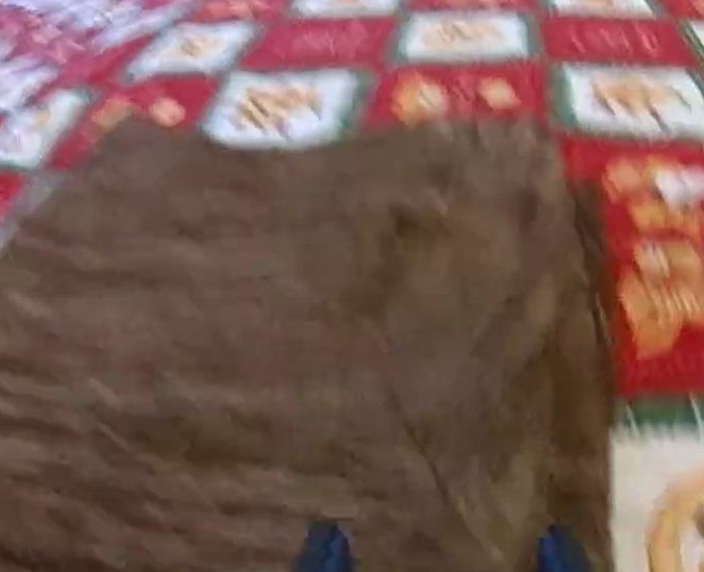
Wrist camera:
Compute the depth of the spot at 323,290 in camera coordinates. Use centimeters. 15.6 centimeters
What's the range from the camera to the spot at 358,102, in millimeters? 304 millimeters
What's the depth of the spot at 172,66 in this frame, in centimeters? 39.9 centimeters
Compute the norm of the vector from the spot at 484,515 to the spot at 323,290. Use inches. 2.7 inches
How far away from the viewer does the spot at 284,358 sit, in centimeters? 14.3 centimeters
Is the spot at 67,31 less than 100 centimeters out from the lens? Yes
